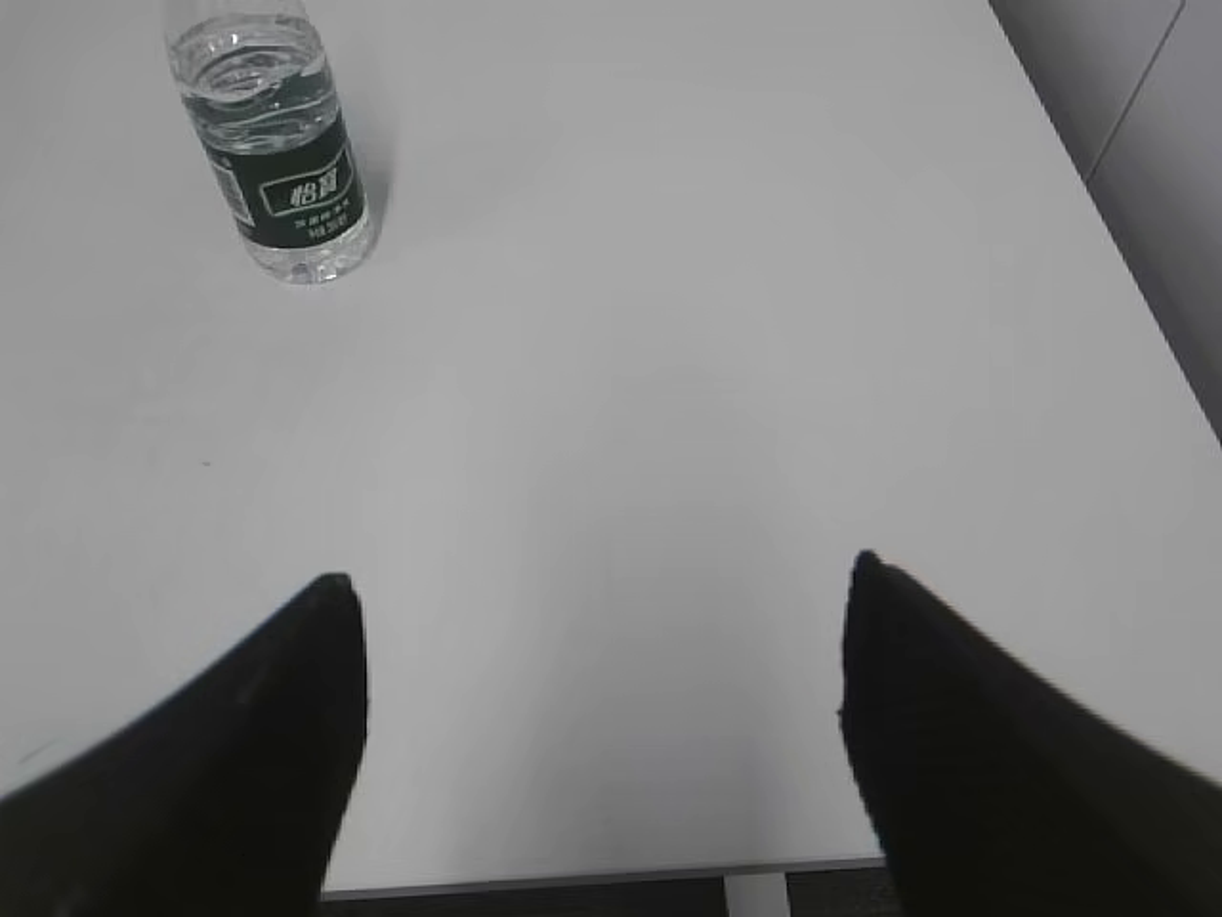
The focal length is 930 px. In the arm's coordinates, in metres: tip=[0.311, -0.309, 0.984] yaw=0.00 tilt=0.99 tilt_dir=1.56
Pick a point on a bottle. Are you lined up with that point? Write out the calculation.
Bottle: at (277, 151)
Spot straight below the gripper: (586, 866)
Error right in the picture ≈ -0.125 m
Error up in the picture ≈ 0.257 m
Picture right, in the arm's axes = (cos(yaw), sin(yaw)) = (cos(0.00), sin(0.00)) = (1.000, 0.000)
Picture up, in the arm's axes = (-sin(yaw), cos(yaw)) = (0.000, 1.000)
Move = error right × picture right + error up × picture up = -0.125 × (1.000, 0.000) + 0.257 × (0.000, 1.000) = (-0.125, 0.257) m
Goal = tip + move = (0.311, -0.309) + (-0.125, 0.257) = (0.186, -0.052) m
Length of the move = √((-0.125)² + 0.257²) = 0.286 m
Lined up (within 0.02 m)? 0.286 ≥ 0.02, so no
